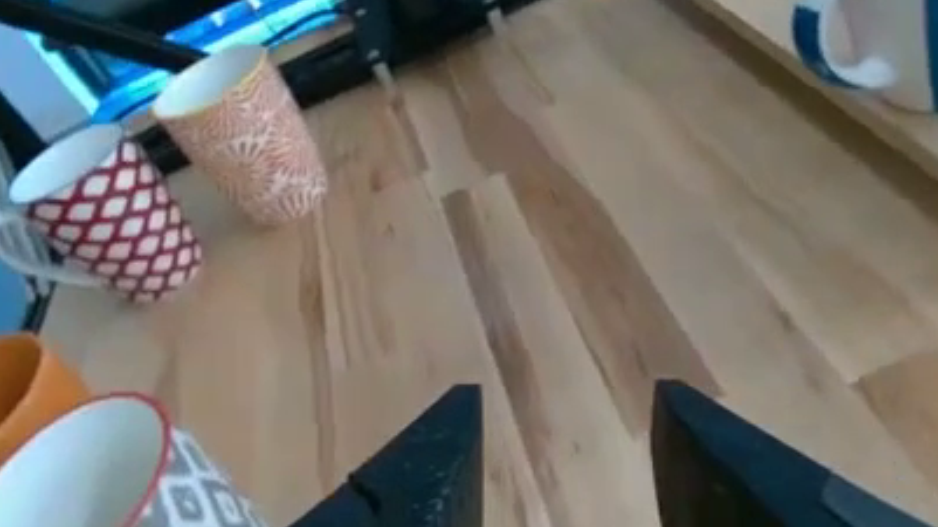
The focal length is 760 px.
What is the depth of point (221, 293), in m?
0.51
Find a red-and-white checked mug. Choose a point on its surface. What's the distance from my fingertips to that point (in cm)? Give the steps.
Where the fingertips would meet: at (572, 413), depth ≈ 10.9 cm
Red-and-white checked mug: at (92, 197), depth ≈ 46.3 cm
Forward = object depth - fingertip depth = 46.3 - 10.9 = 35.4 cm
Right of the fingertips ≈ -26.0 cm
Down from the fingertips ≈ -7.2 cm
Straight-line distance = √(forward² + right² + down²) = √(35.4² + (-26.0)² + (-7.2)²) = 44.5 cm
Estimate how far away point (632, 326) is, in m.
0.36
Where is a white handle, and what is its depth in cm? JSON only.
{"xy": [8, 233], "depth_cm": 50.6}
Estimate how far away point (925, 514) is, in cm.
25.9
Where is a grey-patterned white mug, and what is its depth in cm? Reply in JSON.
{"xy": [106, 502], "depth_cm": 29.8}
